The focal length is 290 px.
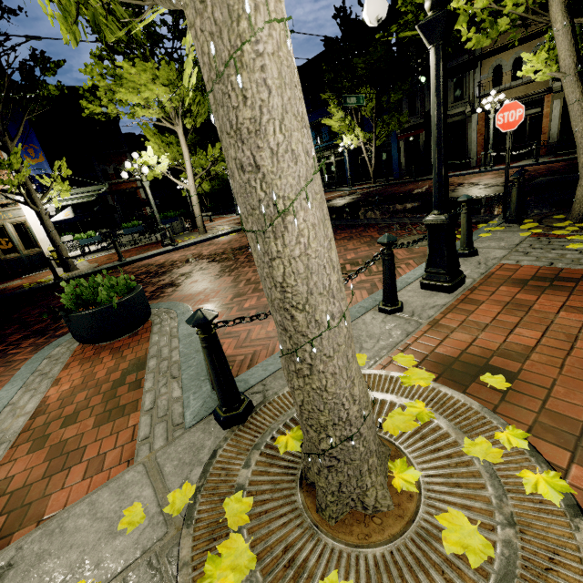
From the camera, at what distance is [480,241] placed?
4.77 m

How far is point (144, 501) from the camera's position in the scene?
5.54ft

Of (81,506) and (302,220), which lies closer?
(302,220)

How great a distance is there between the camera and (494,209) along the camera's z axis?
7332mm

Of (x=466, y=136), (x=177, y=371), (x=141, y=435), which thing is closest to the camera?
(x=141, y=435)

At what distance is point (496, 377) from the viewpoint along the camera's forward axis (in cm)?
200

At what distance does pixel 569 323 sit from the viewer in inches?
96.3

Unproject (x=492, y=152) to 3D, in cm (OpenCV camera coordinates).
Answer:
(1075, -743, 1559)

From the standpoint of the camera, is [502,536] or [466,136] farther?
[466,136]

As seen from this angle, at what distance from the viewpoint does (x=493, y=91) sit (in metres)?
14.7

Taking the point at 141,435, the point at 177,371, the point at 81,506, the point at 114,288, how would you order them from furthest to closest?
the point at 114,288
the point at 177,371
the point at 141,435
the point at 81,506

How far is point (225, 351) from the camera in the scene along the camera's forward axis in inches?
134

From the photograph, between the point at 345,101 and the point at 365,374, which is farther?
the point at 345,101

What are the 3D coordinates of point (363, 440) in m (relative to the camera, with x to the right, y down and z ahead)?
(0.32, 0.67, 1.31)

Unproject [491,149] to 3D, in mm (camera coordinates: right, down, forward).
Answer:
(10723, -7597, 15633)

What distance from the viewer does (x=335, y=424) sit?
1.23 metres

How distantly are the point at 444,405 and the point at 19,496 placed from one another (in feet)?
9.39

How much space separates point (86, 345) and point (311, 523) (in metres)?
4.04

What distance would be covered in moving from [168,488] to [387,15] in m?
24.5

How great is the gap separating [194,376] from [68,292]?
7.78 ft

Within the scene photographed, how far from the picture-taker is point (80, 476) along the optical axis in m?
1.98

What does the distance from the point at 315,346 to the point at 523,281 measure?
334cm

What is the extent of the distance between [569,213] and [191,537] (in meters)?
6.67
